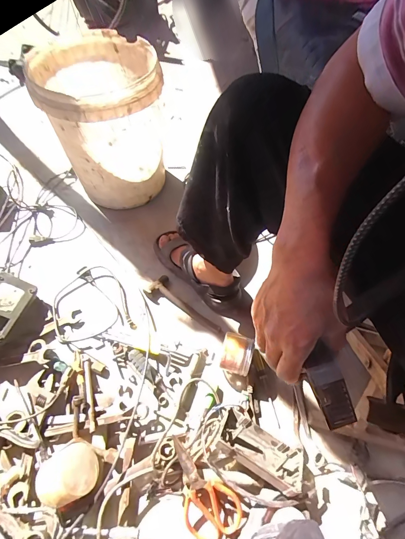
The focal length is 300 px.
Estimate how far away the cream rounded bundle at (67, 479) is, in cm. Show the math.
Edges: (36, 494), (97, 456)
Real size parallel to the image plane ≈ 12.8 cm
Apparent size = sqrt((97 - 36)^2 + (494 - 456)^2) = 72 px
Depth = focal length * real size / apparent size = 300 * 12.8 / 72 = 53.3 cm
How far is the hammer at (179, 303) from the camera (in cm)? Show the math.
Edges: (160, 276), (224, 336)
Real size parallel to the image plane ≈ 21.8 cm
Apparent size = sqrt((224 - 160)^2 + (336 - 276)^2) = 88 px
Depth = focal length * real size / apparent size = 300 * 21.8 / 88 = 74.3 cm
